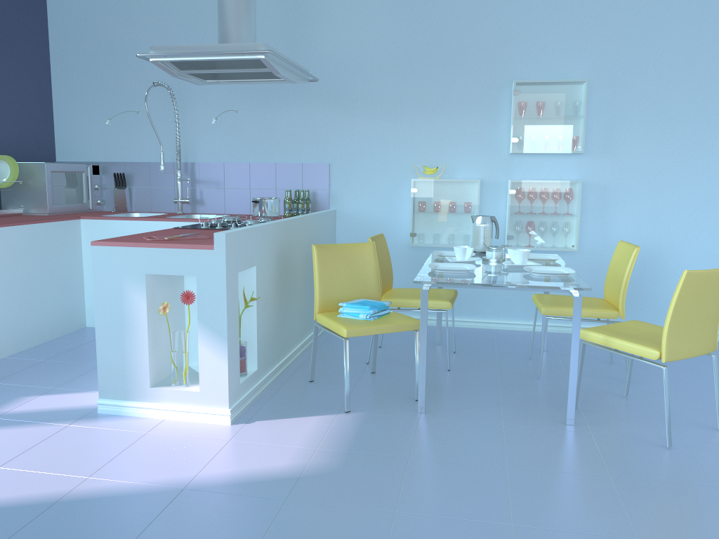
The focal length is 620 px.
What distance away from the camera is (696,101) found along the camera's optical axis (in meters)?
3.88

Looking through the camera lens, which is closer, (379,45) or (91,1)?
(379,45)

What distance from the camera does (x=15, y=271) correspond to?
3.57 m

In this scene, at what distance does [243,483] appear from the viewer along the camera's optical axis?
210 centimetres

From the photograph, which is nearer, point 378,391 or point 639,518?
point 639,518

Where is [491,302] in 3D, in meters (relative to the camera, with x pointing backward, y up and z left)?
(-4.29, -0.23, -0.91)

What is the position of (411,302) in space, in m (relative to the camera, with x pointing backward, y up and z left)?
(-3.35, -0.18, -0.28)

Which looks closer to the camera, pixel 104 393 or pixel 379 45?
pixel 104 393

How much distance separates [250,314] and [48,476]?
3.49ft

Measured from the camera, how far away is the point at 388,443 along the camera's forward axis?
7.99ft

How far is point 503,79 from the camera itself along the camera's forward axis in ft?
13.4

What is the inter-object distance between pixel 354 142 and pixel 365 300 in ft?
5.48

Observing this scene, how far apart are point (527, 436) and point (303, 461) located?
36.1 inches

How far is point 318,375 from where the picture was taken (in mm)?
3249

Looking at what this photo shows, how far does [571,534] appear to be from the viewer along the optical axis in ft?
5.98

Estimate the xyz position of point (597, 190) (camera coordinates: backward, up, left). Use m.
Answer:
(-4.06, 0.51, -1.55)

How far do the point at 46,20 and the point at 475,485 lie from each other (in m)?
4.49

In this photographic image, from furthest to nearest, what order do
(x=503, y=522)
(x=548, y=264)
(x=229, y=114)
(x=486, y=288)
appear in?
(x=229, y=114), (x=548, y=264), (x=486, y=288), (x=503, y=522)

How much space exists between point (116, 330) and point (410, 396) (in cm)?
136

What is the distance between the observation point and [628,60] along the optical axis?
154 inches

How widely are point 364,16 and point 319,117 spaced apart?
73cm

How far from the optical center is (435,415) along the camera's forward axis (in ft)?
8.95

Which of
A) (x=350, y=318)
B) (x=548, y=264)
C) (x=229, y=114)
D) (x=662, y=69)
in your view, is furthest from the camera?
(x=229, y=114)
